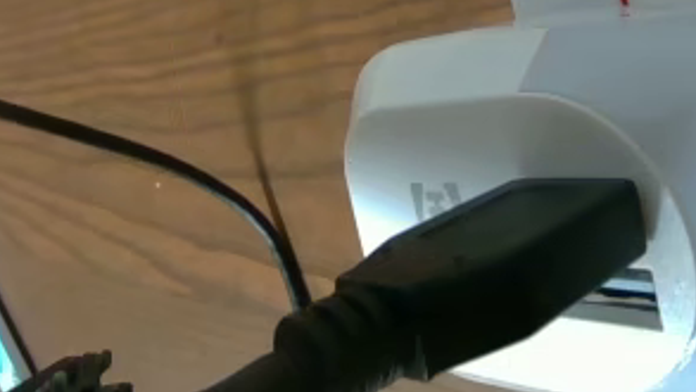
[request] What is the depth value of the surface at <428, 241>? (in cm)
[reply] 7.0 cm
[request] How far back from the lens is the surface at <46, 203>? (in cm)
[reply] 40.4 cm
[request] Range to the surface at <184, 27>? (in cm)
[reply] 25.3 cm
